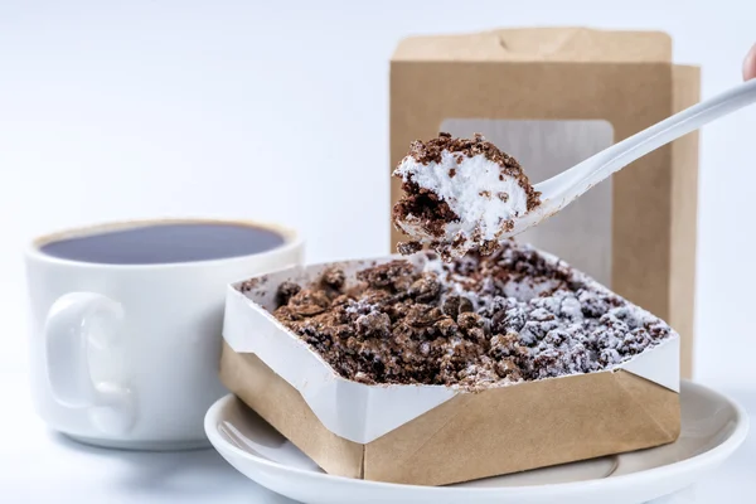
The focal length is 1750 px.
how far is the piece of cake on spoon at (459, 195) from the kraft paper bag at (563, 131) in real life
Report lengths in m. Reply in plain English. It's about 0.13 m.
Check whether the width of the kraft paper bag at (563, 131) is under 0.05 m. No.
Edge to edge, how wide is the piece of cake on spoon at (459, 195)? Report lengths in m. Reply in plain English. About 0.04 m, judging by the image.
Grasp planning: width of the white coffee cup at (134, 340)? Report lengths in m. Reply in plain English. Best guess: 0.08 m.
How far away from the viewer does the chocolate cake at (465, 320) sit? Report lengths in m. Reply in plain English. Maybe 0.56 m.
